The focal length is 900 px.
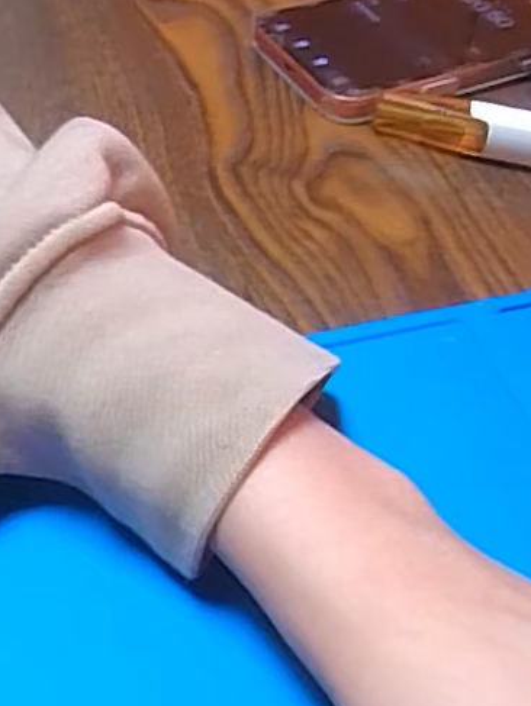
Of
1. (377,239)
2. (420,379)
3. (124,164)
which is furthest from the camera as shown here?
(377,239)

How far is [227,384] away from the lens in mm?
197

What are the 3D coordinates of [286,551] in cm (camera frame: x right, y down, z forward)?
(0.4, 3.9, 18.4)

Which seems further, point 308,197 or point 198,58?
point 198,58

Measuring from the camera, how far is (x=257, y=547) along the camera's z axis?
0.611ft

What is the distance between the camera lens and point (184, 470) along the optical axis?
7.56 inches

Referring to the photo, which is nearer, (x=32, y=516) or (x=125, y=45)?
(x=32, y=516)

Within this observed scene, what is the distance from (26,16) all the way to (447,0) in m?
0.197

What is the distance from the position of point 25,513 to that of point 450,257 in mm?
165

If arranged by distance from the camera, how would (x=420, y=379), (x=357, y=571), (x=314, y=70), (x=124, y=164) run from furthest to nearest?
(x=314, y=70), (x=420, y=379), (x=124, y=164), (x=357, y=571)

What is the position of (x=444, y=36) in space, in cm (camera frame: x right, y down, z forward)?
(8.3, -14.6, 40.5)

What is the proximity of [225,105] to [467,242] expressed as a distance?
11.8 centimetres

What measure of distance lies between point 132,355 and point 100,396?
0.036 ft

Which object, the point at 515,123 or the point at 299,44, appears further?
the point at 299,44

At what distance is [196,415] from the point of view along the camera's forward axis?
19.3cm

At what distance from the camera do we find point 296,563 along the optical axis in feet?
0.600

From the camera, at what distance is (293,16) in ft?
1.318

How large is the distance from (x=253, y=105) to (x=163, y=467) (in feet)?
0.706

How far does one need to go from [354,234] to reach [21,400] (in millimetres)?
153

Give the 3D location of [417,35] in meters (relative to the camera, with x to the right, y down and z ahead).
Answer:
(0.070, -0.148, 0.407)

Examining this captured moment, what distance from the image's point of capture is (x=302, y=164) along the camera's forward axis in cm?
34.2

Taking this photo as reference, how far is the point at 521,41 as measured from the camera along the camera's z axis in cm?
39.5

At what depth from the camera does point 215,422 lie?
192 millimetres
